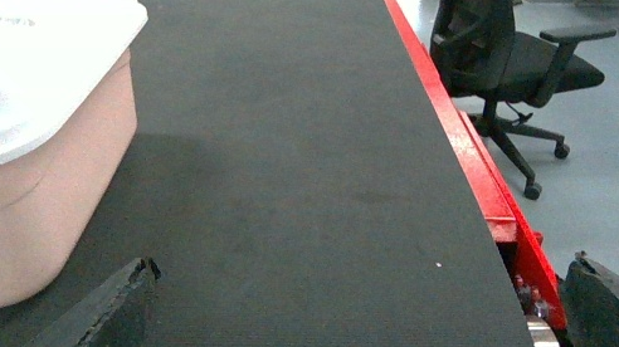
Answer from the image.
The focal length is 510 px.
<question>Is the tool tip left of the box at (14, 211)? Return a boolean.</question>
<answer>false</answer>
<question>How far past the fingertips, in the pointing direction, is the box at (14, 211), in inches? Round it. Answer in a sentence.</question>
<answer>The fingertips would draw level with the box at (14, 211) after a forward move of 7 inches.</answer>
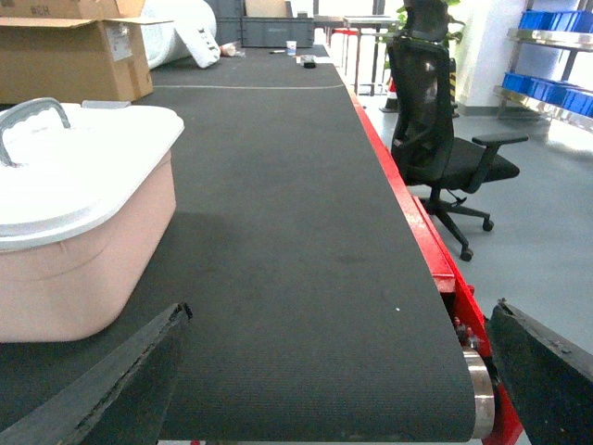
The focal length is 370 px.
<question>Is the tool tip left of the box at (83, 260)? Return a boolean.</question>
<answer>false</answer>
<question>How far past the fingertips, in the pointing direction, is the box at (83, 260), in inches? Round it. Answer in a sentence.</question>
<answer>The fingertips would draw level with the box at (83, 260) after a forward move of 7 inches.</answer>
